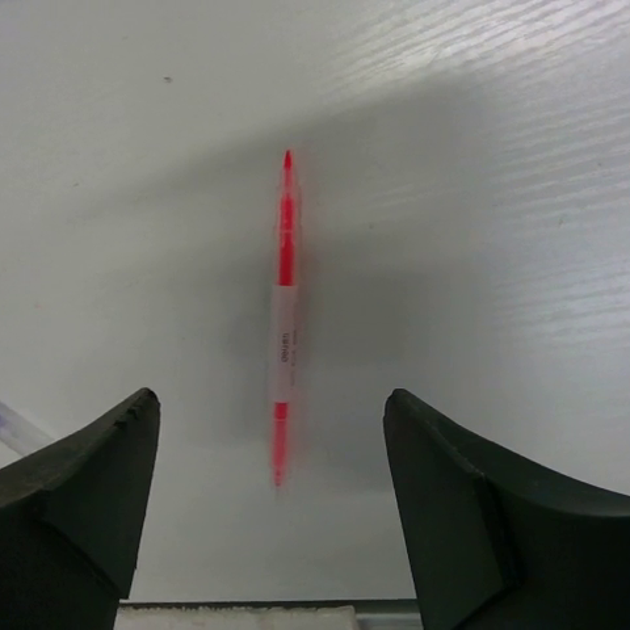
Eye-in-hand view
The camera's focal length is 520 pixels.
Q: Nudge the red pen at pixel column 285, row 292 a little leftward in the picture: are the blue pen at pixel column 19, row 433 and the red pen at pixel column 285, row 292 then further apart or closer together?
A: closer together
Q: Swiping the blue pen at pixel column 19, row 433 toward the gripper: right or left, from the camera's view?
A: right
